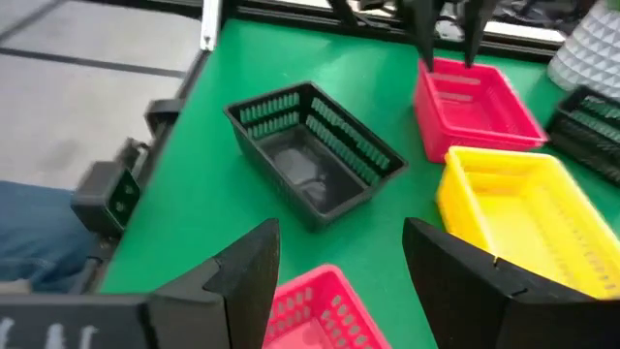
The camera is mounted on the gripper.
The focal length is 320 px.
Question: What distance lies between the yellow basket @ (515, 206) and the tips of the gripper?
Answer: 29.6 centimeters

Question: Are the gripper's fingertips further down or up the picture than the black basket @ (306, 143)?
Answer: down

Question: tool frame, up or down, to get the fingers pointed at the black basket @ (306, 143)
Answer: down

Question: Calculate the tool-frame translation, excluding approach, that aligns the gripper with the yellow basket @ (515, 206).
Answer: right: 20.1 centimeters, then down: 8.8 centimeters

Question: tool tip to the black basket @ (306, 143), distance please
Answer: 25.5 centimeters

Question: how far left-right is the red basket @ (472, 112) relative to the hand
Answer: right: 20.8 centimeters

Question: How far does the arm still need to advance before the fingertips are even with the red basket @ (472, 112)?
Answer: 33.8 centimeters

